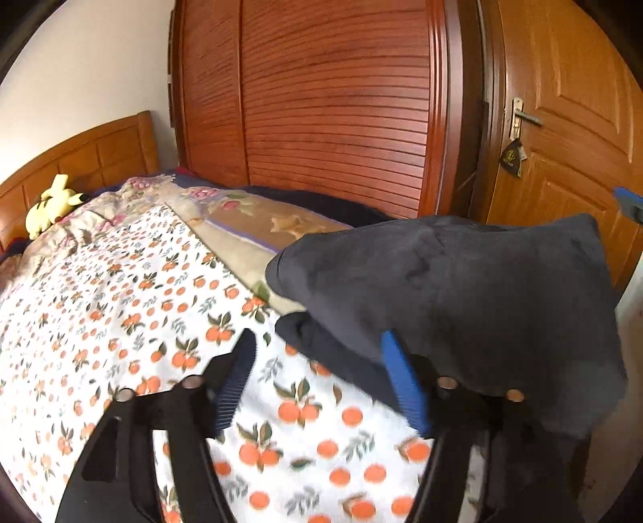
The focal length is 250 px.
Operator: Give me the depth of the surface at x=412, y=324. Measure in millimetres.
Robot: Approximately 172 mm
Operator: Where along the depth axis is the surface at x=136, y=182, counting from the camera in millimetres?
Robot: Approximately 1080 mm
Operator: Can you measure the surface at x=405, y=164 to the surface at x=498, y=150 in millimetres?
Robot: Approximately 556 mm
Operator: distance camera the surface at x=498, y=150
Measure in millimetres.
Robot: Approximately 655 mm
